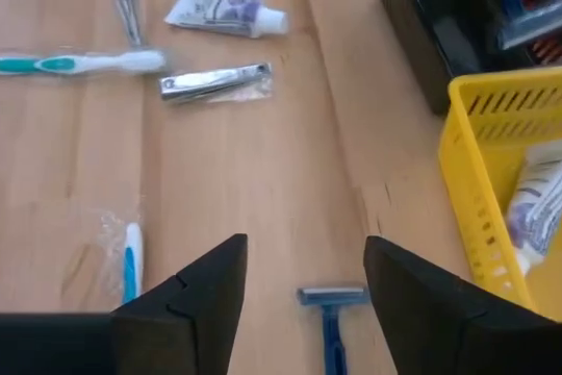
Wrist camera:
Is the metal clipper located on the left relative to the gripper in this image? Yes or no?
Yes.

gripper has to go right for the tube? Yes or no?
Yes.

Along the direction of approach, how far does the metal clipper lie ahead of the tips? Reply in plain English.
That'd be 157 mm.

